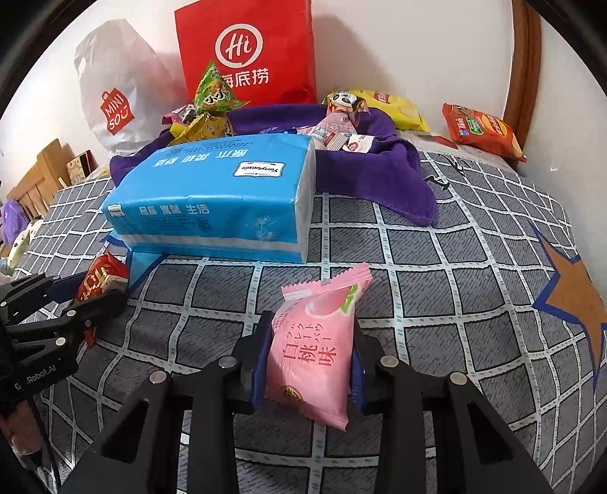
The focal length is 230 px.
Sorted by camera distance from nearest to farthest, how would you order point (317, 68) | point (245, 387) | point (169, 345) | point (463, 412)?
point (463, 412) < point (245, 387) < point (169, 345) < point (317, 68)

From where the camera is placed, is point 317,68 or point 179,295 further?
point 317,68

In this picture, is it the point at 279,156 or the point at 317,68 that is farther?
the point at 317,68

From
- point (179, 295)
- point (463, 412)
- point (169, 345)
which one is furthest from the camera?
point (179, 295)

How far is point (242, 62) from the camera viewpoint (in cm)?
26.7

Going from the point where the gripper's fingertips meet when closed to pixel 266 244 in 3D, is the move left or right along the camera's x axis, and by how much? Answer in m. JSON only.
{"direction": "left", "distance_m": 0.025}

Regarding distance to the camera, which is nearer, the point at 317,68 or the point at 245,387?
the point at 245,387

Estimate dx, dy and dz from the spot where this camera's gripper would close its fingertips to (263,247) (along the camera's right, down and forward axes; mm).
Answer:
(-28, -43, 9)

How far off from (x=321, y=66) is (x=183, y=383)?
0.52 m

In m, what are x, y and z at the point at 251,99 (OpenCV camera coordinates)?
(-0.094, -0.266, 0.317)

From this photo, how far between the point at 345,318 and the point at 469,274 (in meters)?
0.11

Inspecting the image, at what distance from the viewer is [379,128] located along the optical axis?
0.25 m

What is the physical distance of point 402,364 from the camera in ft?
0.24

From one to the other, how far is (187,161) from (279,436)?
170mm

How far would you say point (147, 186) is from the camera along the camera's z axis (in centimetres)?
12.5

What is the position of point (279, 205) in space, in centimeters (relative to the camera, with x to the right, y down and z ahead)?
(-1.4, -2.6, 11.0)

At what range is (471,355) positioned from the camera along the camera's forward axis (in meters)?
0.10

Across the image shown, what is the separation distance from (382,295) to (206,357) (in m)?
0.11

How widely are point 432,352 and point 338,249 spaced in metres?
0.09

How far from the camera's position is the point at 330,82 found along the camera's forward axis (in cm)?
37.5

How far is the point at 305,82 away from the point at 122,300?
1.213 feet

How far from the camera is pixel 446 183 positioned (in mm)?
204

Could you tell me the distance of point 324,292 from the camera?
0.11 metres

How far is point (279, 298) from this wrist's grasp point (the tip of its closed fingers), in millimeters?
23

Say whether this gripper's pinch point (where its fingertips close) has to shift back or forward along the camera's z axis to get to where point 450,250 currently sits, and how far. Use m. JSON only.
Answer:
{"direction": "forward", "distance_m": 0.023}

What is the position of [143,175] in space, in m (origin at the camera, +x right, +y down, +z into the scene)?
(-0.122, -0.061, 0.134)

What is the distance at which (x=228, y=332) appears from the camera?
0.12m
